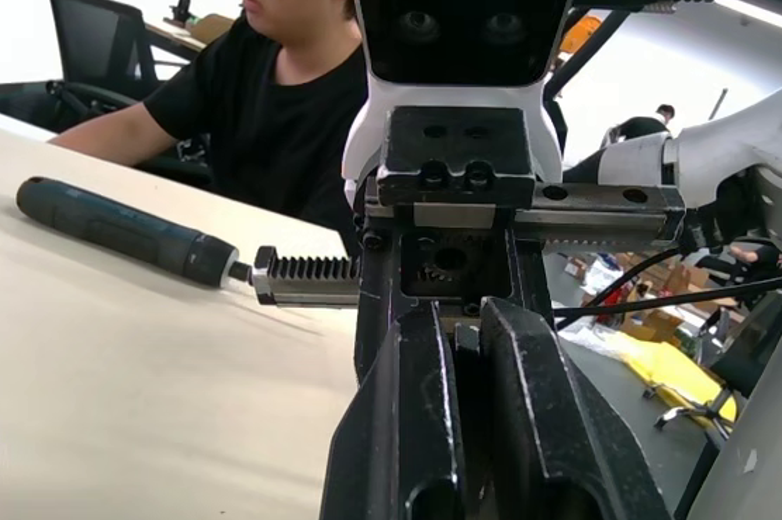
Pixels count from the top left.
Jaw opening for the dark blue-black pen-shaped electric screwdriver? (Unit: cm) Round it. 4
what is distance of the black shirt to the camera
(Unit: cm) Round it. 89
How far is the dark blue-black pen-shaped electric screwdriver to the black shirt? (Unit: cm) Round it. 51
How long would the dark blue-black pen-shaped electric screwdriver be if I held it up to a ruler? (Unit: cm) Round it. 18
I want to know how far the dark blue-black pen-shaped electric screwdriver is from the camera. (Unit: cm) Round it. 44
